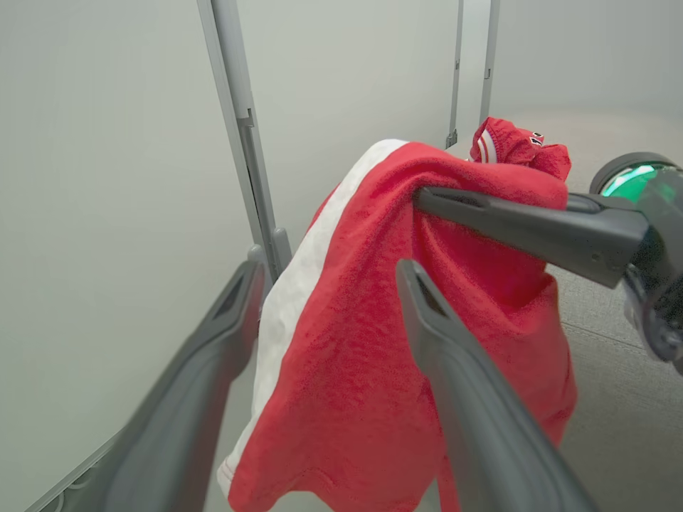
Prompt: How much distance separates the camera from the spot at pixel (275, 167)? (in cm)
Response: 73.1 cm.

Prompt: How much distance separates the camera from the spot at pixel (635, 419)? (in cm)
Response: 31.3 cm.

Prompt: How much distance separates the camera from the spot at pixel (54, 286)? (in cm)
Response: 45.0 cm.

Prompt: How much distance separates the camera from the spot at pixel (618, 272)? (in cm)
Response: 11.6 cm.

Prompt: How much distance separates the camera from the spot at pixel (676, 402)? (in cm)
Response: 29.3 cm.

Prompt: How much distance separates the camera from the spot at pixel (403, 96)? (in cm)
Response: 110.4 cm.

Prompt: So how far away from us is the spot at pixel (621, 210) in this picture? (in cm)
Response: 12.2 cm.

